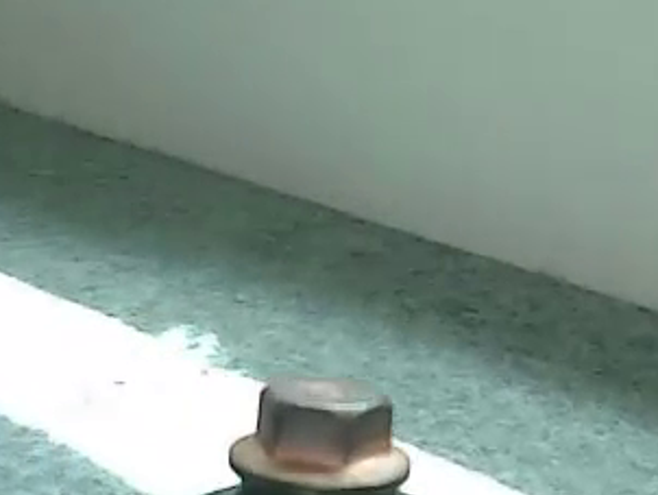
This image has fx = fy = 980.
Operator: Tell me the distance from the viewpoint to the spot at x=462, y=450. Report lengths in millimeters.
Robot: Roughly 366 mm.
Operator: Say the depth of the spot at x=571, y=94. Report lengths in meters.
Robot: Roughly 0.474 m.
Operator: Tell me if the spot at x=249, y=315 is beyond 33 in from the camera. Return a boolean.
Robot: False
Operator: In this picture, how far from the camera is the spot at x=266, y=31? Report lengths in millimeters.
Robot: Roughly 565 mm.
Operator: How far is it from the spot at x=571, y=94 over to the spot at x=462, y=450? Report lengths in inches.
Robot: Roughly 7.7 in.
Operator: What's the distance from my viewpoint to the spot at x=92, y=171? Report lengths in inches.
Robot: Roughly 23.7 in.
